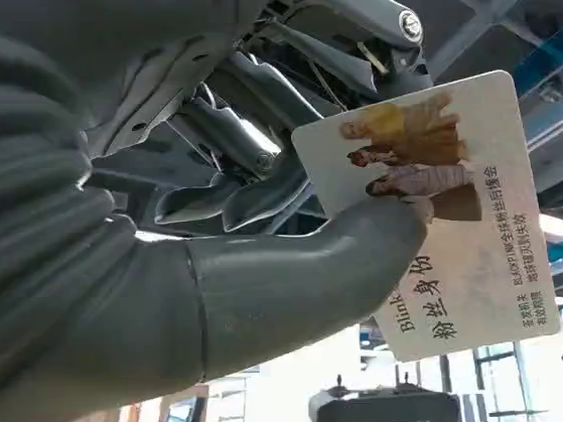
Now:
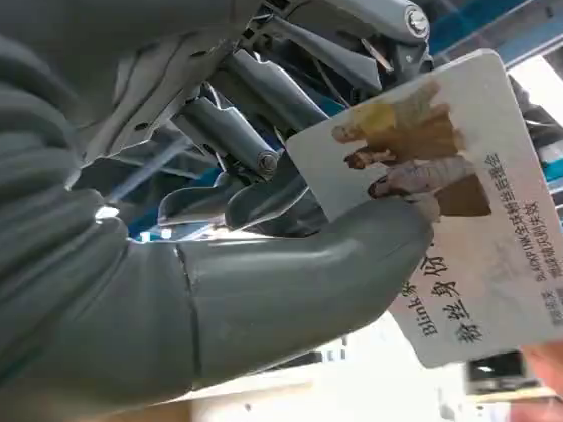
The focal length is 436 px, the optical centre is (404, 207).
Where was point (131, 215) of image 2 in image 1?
hidden
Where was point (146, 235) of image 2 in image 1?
hidden
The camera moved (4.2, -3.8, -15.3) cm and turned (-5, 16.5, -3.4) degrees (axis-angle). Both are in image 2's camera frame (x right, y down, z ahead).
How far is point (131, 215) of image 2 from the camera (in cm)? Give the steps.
Match in image 1: hidden, so can't triangulate
Depth by eye ~ 404.9 cm
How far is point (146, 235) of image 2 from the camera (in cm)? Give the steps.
Match in image 1: hidden, so can't triangulate
Depth by eye ~ 394.0 cm
